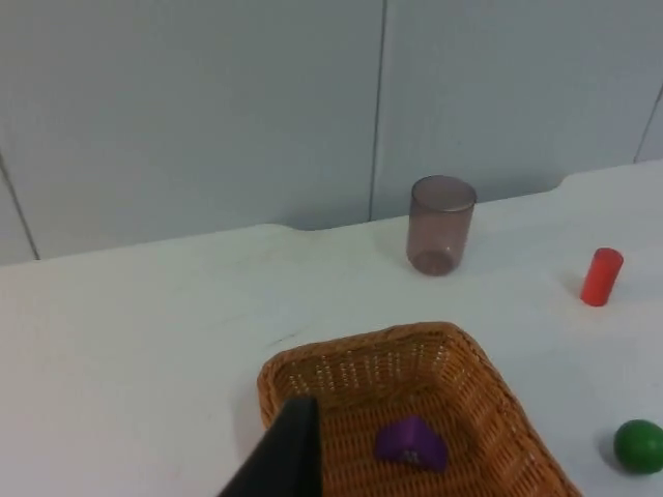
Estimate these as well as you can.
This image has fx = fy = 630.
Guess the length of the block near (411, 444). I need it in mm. approx. 61 millimetres
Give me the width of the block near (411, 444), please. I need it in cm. approx. 4.2 centimetres
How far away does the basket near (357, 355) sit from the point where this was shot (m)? approx. 0.571 metres
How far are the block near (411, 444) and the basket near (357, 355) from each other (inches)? approx. 3.6 inches
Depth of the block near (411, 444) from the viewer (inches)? approx. 20.6 inches
